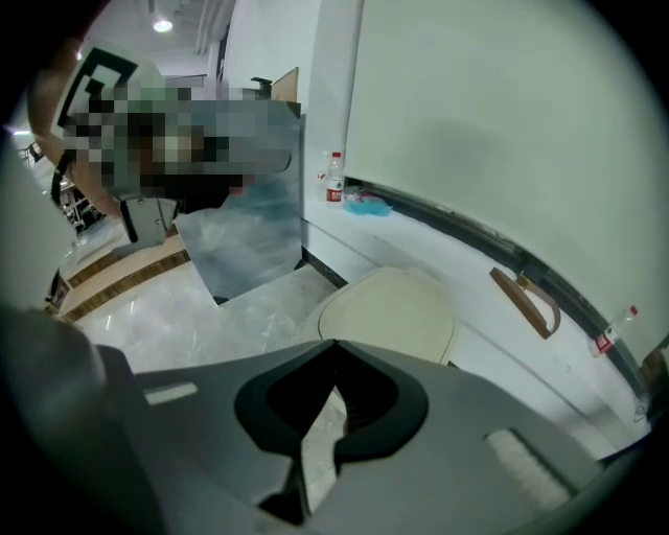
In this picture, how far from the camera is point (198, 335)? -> 52.8 cm
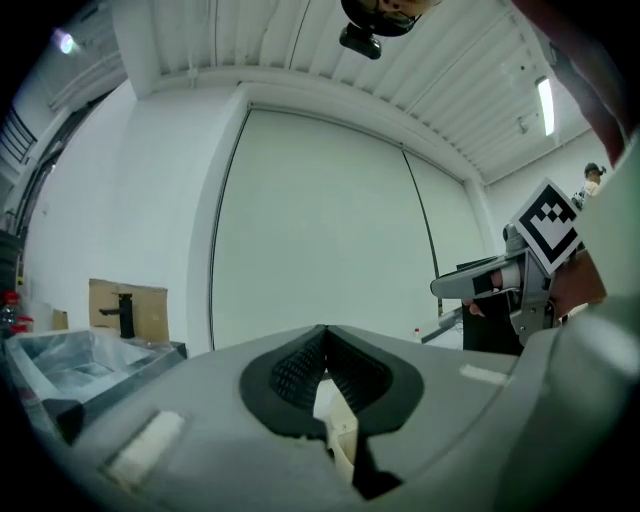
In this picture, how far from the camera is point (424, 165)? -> 161.3 cm
